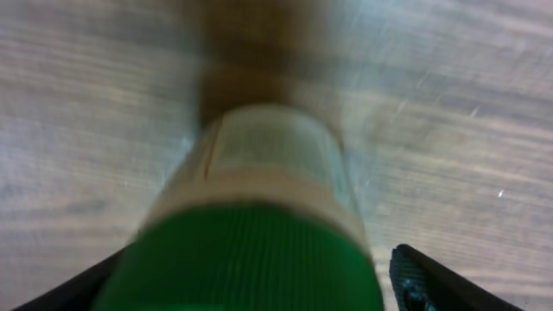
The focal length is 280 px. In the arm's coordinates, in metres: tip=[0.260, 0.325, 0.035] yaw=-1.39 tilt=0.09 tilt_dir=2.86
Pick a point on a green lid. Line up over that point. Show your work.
Green lid: pixel (251, 250)
Spot straight below the gripper: (277, 184)
Error right in the image ≈ -0.003 m
Error up in the image ≈ 0.031 m, ignoring height (the point only appears below the landing spot because of the viewpoint)
Image right, in the arm's axes = (cos(yaw), sin(yaw)) = (cos(-1.39), sin(-1.39)) = (0.180, -0.984)
Image up, in the arm's axes = (-sin(yaw), cos(yaw)) = (0.984, 0.180)
Move = error right × image right + error up × image up = -0.003 × (0.180, -0.984) + 0.031 × (0.984, 0.180) = (0.030, 0.009) m
New position = tip + move = (0.260, 0.325) + (0.030, 0.009) = (0.290, 0.334) m
Distance to move = √(0.030² + 0.009²) = 0.031 m
Already lined up (within 0.02 m)? 0.031 ≥ 0.02, so no
